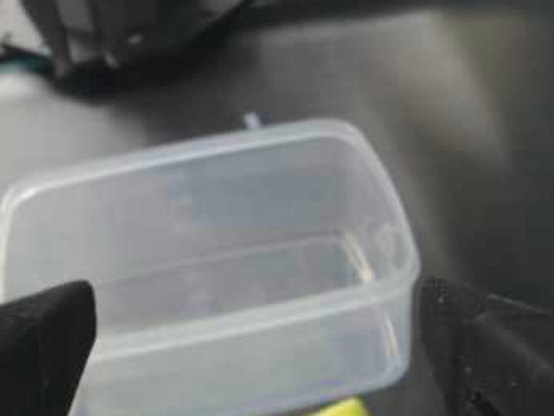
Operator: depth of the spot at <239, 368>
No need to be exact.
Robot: 46 cm
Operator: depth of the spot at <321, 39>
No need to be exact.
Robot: 74 cm
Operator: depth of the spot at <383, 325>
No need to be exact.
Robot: 47 cm
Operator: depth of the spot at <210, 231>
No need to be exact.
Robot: 58 cm
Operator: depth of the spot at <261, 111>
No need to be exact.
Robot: 69 cm
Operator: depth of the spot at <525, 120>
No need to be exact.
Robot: 66 cm
